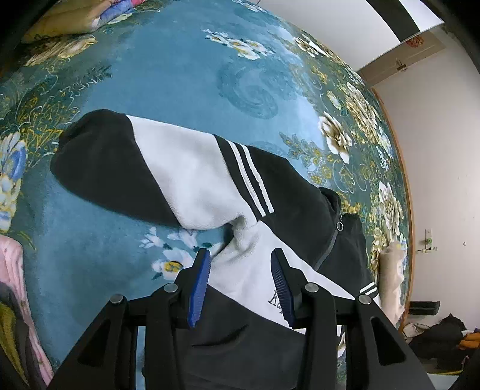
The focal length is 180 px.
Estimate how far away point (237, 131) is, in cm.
31.9
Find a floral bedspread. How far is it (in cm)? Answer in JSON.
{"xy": [225, 68], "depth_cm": 33.9}
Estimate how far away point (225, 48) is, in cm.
35.5
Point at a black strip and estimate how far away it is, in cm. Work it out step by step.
Position in the image: (227, 153)
Edges: (219, 136), (255, 217)
Size in pixels = sqrt((255 - 219)**2 + (217 - 136)**2) = 89 px
Actual size ~ 13.7 cm
Depth = focal length * actual size / size in pixels = 180 * 13.7 / 89 = 27.7 cm
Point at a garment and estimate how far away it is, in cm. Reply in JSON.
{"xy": [155, 172], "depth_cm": 23.2}
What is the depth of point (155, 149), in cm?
23.9
